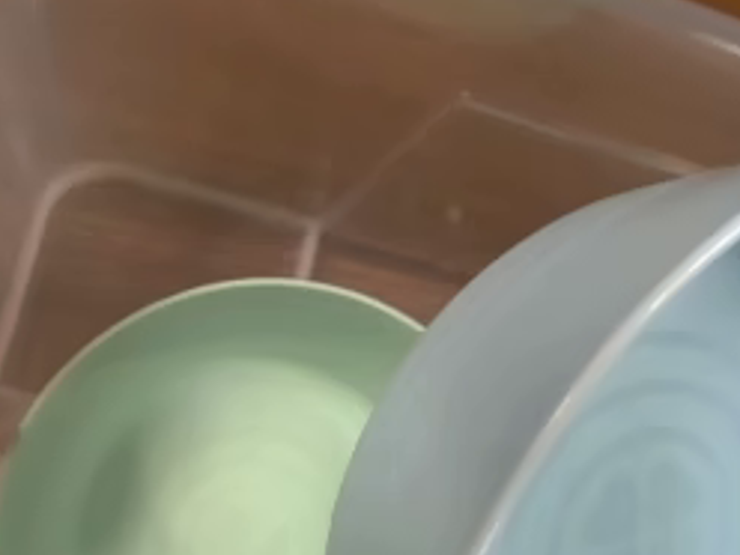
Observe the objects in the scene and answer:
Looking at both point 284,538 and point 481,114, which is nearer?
point 481,114

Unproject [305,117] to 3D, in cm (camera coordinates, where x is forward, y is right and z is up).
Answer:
(22.7, -1.5, 3.7)

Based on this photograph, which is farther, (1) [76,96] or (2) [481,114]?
(1) [76,96]

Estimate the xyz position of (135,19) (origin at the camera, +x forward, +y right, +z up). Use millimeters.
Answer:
(202, -48, 53)

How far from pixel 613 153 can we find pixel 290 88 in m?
0.073

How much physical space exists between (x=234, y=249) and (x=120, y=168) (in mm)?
39

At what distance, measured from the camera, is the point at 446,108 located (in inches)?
8.31

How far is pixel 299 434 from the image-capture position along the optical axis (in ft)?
0.809

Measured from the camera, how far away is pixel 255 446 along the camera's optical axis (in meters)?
0.244

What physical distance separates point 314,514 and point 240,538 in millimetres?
19

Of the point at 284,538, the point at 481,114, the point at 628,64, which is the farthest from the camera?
the point at 284,538

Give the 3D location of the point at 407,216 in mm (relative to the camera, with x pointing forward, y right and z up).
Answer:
(271, 10, 17)

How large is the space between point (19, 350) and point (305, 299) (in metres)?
0.090

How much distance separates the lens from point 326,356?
23.9 centimetres

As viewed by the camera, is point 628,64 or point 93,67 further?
point 93,67

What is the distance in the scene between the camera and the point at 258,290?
0.211 metres

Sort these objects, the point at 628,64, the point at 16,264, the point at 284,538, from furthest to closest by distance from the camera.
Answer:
the point at 16,264 > the point at 284,538 > the point at 628,64

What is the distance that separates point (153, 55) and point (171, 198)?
0.224 ft

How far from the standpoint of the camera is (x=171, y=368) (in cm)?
23.4

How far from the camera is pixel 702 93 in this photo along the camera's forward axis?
18.7cm

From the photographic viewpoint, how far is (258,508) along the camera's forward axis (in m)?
0.241

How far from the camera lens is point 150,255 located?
0.272m

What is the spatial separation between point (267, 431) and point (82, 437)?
1.81 inches
